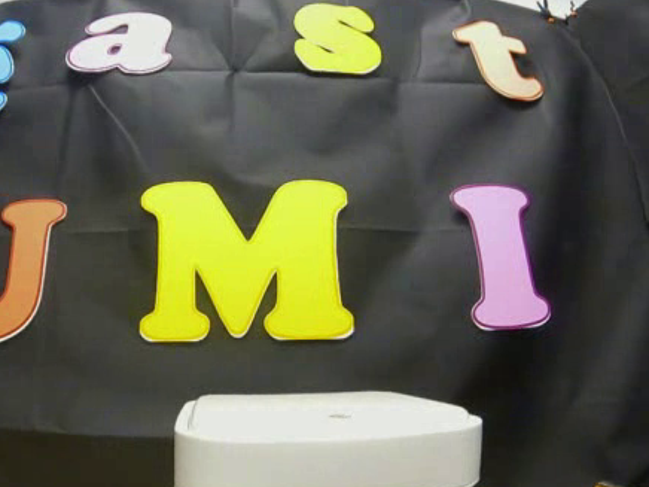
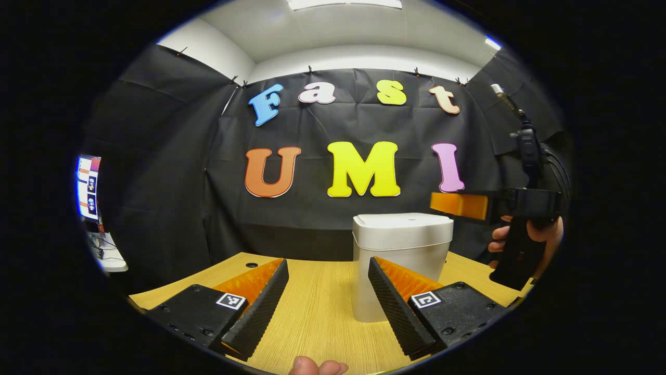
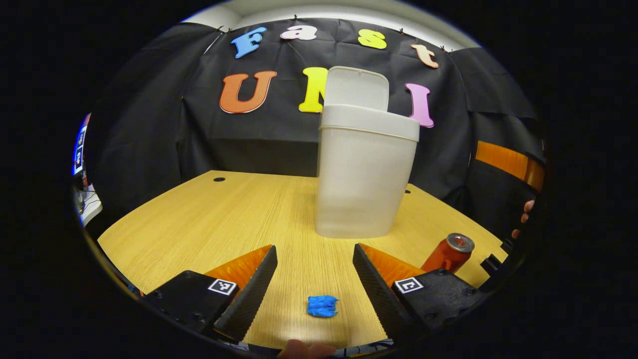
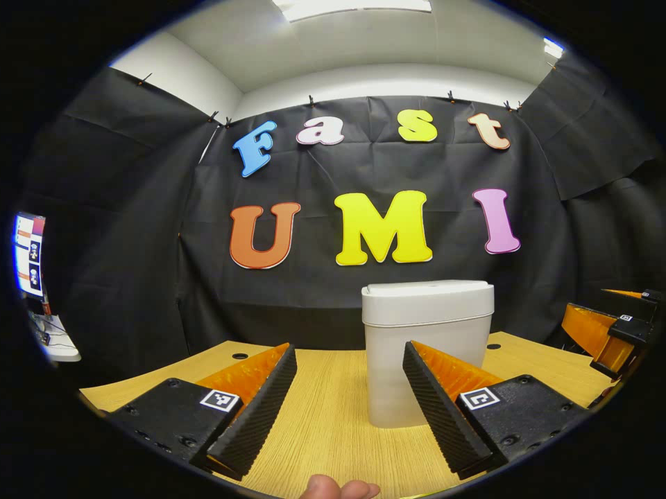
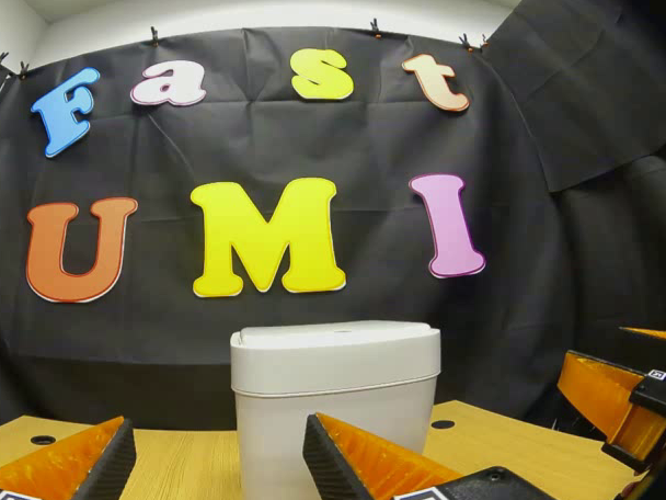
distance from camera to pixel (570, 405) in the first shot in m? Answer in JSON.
{"answer_m": 0.741}
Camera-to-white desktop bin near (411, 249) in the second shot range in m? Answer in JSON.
{"answer_m": 0.228}
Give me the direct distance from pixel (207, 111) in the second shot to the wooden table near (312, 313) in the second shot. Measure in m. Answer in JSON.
{"answer_m": 1.185}
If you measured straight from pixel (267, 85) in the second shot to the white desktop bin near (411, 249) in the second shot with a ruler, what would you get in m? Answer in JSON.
{"answer_m": 1.253}
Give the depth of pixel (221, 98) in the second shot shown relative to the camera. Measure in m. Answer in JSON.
{"answer_m": 0.760}
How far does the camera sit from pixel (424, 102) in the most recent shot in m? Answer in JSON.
{"answer_m": 0.939}
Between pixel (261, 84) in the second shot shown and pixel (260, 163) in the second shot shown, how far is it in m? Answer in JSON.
{"answer_m": 0.718}
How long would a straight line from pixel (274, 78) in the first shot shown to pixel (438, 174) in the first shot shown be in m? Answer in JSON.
{"answer_m": 0.361}
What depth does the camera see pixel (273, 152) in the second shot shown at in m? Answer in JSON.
{"answer_m": 0.789}
